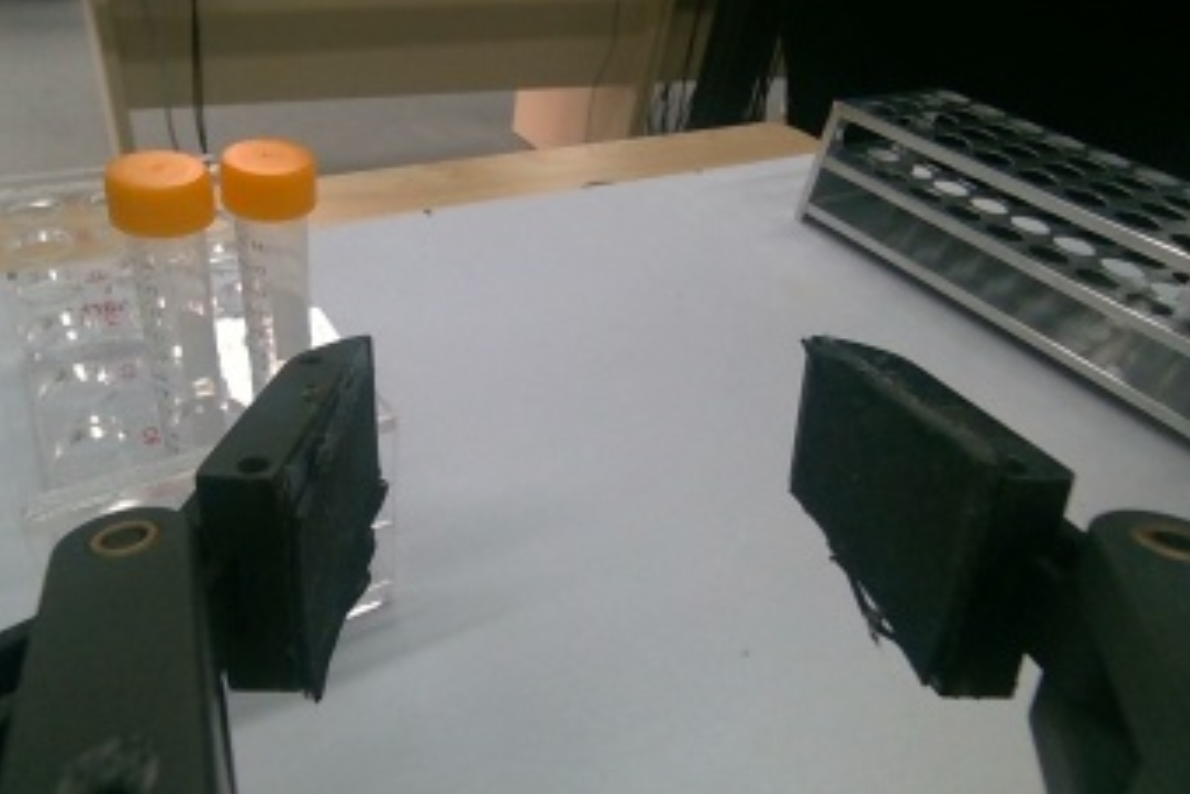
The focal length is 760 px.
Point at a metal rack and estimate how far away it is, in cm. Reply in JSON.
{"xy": [1037, 229], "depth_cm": 37.7}
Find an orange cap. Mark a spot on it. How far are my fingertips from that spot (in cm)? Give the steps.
Where the fingertips would meet: pixel (577, 394), depth ≈ 11.2 cm
Orange cap: pixel (267, 162), depth ≈ 16.6 cm
Forward = object depth - fingertip depth = 16.6 - 11.2 = 5.4 cm
Right of the fingertips ≈ -6.3 cm
Down from the fingertips ≈ -5.0 cm
Straight-line distance = √(forward² + right² + down²) = √(5.4² + (-6.3)² + (-5.0)²) = 9.7 cm
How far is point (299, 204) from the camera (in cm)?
16.8
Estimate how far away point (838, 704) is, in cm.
21.3
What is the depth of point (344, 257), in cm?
37.0
